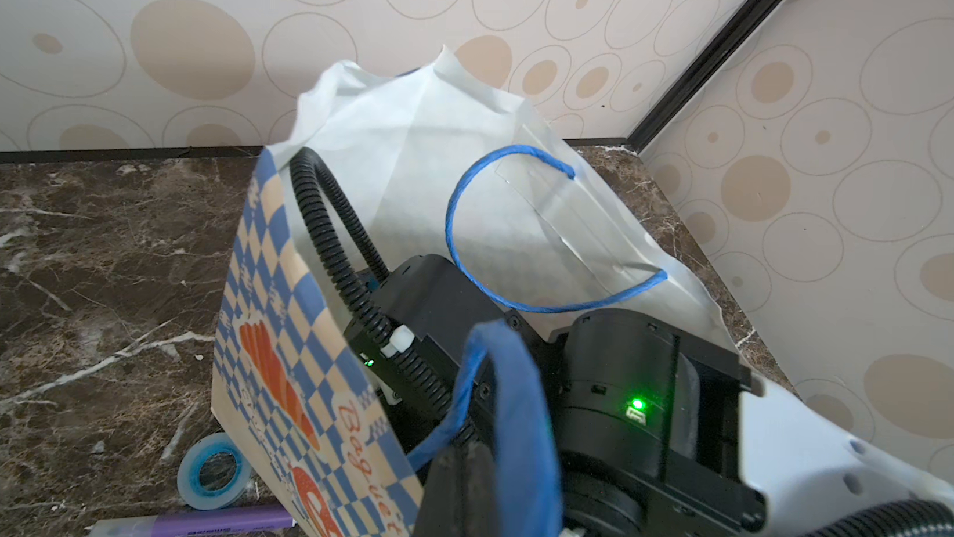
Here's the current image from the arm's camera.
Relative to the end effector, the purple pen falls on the left.
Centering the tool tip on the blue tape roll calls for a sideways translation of 7.6 inches left.
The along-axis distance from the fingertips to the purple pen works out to 3.9 inches.
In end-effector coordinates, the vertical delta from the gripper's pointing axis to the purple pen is 8.0 inches down.
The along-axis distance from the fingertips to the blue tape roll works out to 4.7 inches.
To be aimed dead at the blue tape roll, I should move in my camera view down.
